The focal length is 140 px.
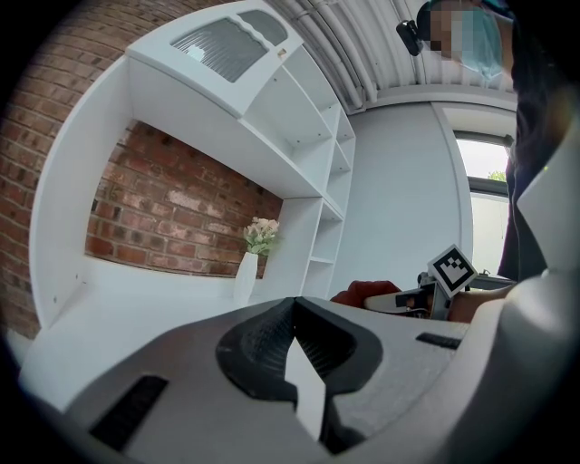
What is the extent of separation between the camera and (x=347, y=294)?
0.23 metres

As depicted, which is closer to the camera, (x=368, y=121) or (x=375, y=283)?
(x=375, y=283)

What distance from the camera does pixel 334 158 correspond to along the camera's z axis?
0.73m

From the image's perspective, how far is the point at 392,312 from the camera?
0.17 metres

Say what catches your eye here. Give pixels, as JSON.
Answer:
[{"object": "ribbed ceiling", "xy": [362, 45]}, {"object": "bright window", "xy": [484, 176]}]

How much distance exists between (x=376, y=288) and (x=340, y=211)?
548mm

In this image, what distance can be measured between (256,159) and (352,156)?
732mm

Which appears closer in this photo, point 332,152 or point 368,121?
point 332,152

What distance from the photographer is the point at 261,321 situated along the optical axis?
6.7 cm

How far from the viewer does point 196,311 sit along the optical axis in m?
0.34

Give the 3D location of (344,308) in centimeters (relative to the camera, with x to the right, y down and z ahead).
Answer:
(3.7, 5.4, 8.3)

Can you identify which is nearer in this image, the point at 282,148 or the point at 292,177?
the point at 292,177

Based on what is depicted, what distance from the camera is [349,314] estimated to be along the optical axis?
75 millimetres

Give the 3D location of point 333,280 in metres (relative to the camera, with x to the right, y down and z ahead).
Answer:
(0.346, 0.419, 1.076)

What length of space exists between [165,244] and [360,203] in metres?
1.29

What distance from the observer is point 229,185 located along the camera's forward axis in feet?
1.82

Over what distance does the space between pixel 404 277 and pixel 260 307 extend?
3.671ft

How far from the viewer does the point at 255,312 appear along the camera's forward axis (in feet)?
0.26
